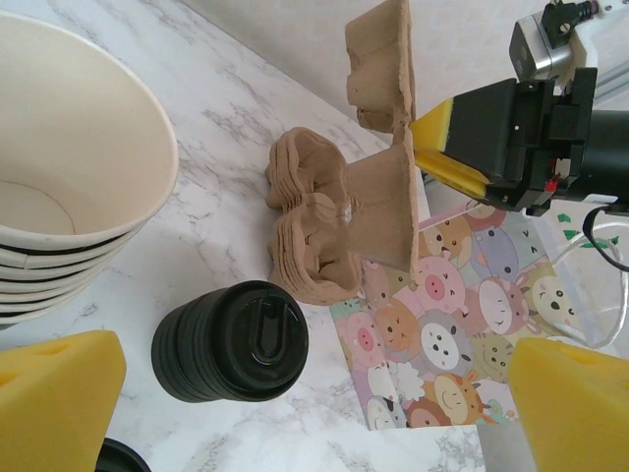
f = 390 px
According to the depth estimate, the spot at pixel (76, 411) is 3.1 in from the camera.
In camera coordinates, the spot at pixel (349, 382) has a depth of 19.1 in.
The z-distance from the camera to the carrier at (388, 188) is 9.6 in.
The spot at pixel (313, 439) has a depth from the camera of 16.3 in.
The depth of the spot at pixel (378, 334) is 18.3 in.
